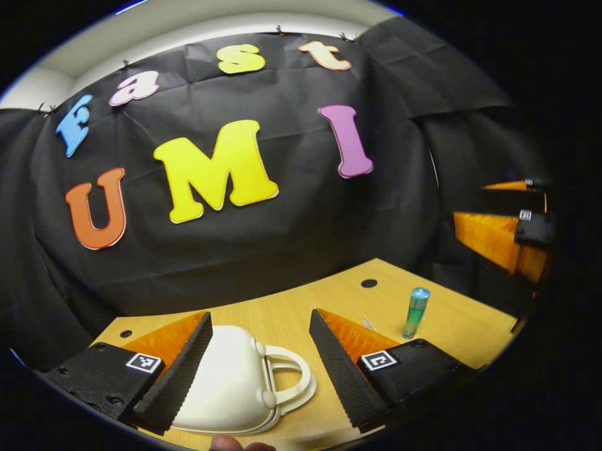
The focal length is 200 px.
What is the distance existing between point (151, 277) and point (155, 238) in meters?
0.15

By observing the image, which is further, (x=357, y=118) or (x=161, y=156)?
(x=357, y=118)

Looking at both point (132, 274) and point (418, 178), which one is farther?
point (418, 178)

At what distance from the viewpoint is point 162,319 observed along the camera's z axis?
1.508 feet

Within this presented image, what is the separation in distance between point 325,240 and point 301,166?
0.27 m

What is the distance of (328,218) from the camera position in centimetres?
61.0

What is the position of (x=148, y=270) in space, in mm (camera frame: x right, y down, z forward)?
(-455, 161, 459)

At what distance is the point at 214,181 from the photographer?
0.48m

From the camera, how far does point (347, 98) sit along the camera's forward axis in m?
0.57

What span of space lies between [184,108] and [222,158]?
0.775 ft

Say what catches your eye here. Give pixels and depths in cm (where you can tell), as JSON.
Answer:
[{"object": "small cream-white suitcase", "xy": [231, 382]}, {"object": "teal skin care bottle", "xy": [417, 311]}, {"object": "wooden table", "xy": [296, 307], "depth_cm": 51.2}]

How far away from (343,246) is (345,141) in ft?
1.28

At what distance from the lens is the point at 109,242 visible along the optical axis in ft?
1.31

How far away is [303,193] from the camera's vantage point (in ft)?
1.86

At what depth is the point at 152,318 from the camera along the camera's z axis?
1.503ft

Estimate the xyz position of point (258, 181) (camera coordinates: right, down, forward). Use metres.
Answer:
(-0.113, -0.136, 0.523)

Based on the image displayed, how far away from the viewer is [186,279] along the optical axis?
50.2cm

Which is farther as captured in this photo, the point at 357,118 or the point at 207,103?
the point at 357,118
